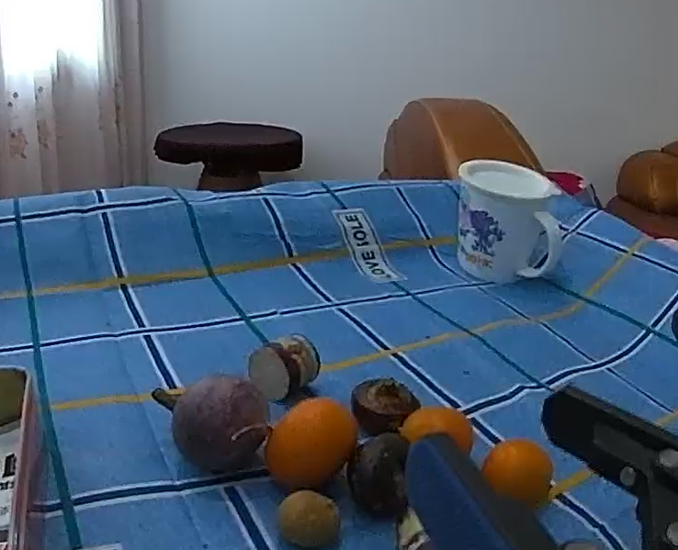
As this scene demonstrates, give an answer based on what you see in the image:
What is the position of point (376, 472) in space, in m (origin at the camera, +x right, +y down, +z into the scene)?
(0.021, 0.089, 0.249)

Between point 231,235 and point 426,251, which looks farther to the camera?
point 426,251

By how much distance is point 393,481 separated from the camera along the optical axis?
0.251 m

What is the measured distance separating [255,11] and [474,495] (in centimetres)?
267.3

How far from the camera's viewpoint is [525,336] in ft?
1.438

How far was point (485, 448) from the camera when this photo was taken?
0.307 m

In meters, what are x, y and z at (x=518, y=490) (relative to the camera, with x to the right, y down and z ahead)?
(0.095, 0.103, 0.256)

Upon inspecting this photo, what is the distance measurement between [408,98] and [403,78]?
0.317ft

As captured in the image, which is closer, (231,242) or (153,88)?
(231,242)

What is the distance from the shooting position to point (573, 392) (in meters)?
0.154

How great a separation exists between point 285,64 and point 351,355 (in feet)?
7.774

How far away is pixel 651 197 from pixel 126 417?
2.633m

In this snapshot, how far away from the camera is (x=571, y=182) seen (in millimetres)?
2098

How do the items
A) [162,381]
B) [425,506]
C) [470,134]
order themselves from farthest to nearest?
[470,134] > [162,381] > [425,506]

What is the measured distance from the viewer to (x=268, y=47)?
247.7 centimetres

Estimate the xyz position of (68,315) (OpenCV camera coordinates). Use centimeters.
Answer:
(-20.3, 3.1, 38.9)

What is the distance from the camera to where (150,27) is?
95.03 inches

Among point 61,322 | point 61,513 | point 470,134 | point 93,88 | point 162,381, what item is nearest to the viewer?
point 61,513

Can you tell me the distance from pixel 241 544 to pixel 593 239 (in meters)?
0.484

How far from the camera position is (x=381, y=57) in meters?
2.493

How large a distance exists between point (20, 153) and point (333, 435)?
5.650ft

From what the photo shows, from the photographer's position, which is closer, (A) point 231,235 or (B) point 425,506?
(B) point 425,506

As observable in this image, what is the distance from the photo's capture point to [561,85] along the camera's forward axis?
2.517 m
